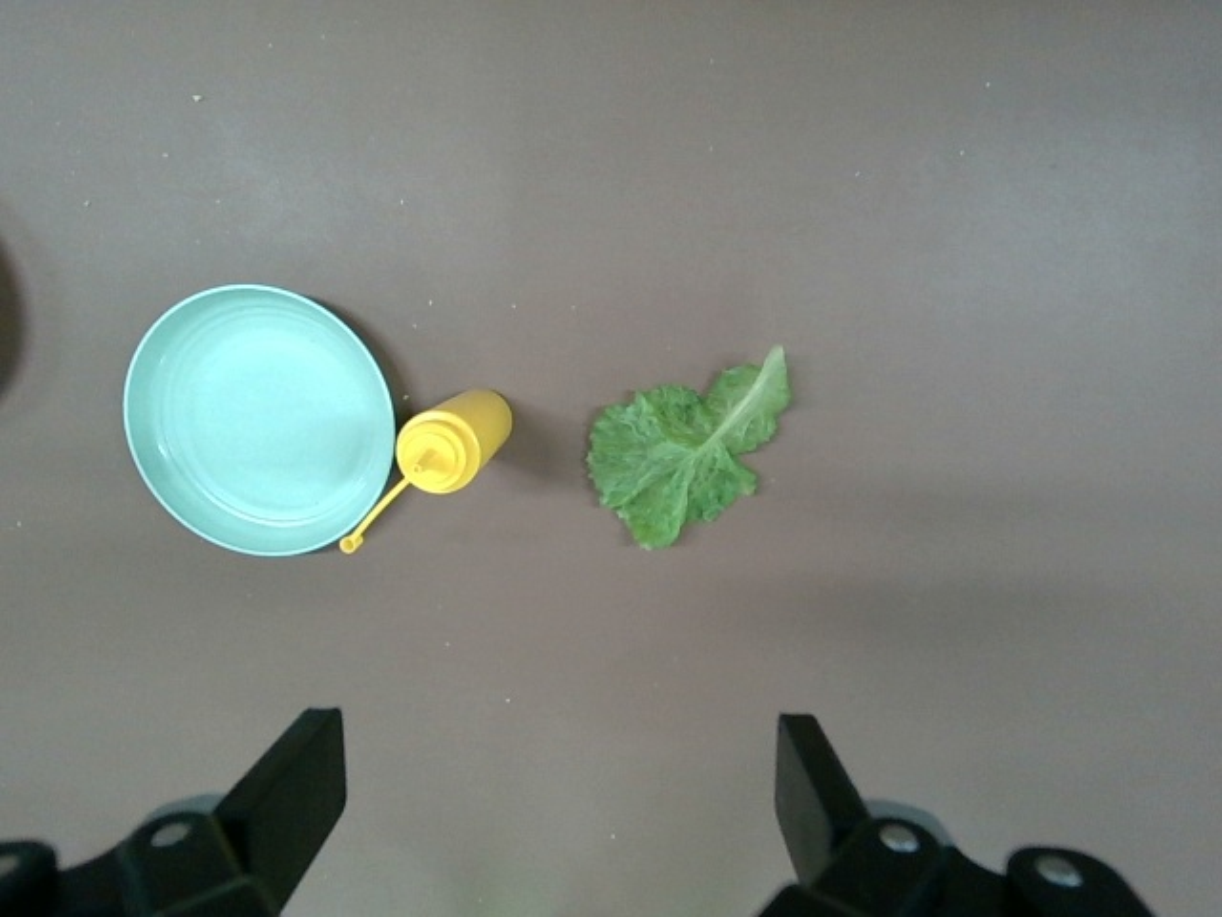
> If I tell someone standing where the camera is to look left of the green lettuce leaf at pixel (x=663, y=467) to find the yellow squeeze bottle at pixel (x=443, y=447), is that correct advice? Return JSON.
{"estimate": "yes"}
> With x growing to the right, is centre_x minus the mint-green plate at pixel (x=256, y=400)'s x less than zero? Return JSON.
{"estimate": "no"}
> If the camera were pointing due north, would the green lettuce leaf at pixel (x=663, y=467) be east or west of the yellow squeeze bottle at pixel (x=443, y=447)? Return JSON.
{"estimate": "east"}
